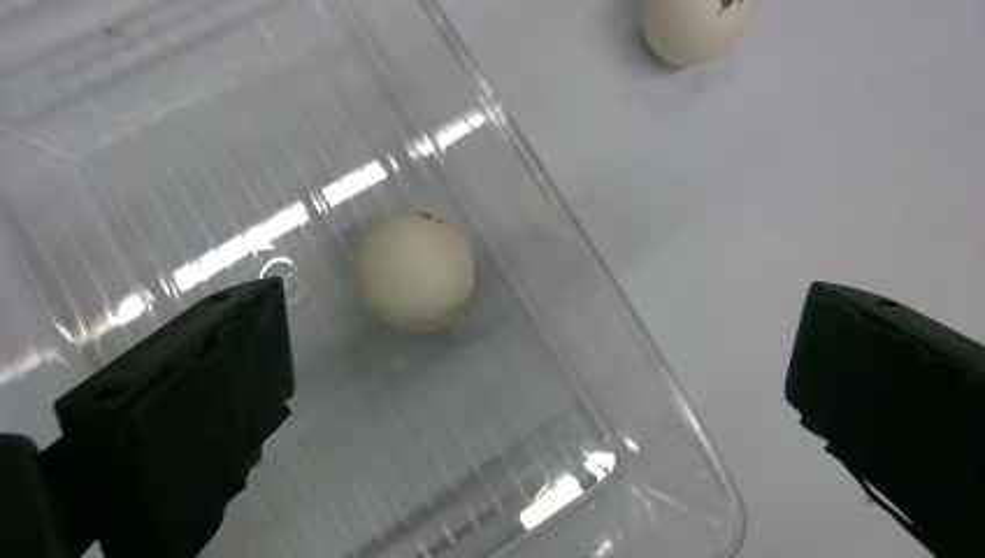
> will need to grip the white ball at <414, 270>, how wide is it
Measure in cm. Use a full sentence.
Width-wise, the white ball at <414, 270> comes in at 4.1 centimetres.
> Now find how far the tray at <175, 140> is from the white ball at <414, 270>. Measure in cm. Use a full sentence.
A string stretched from the white ball at <414, 270> to the tray at <175, 140> would measure 10.9 centimetres.
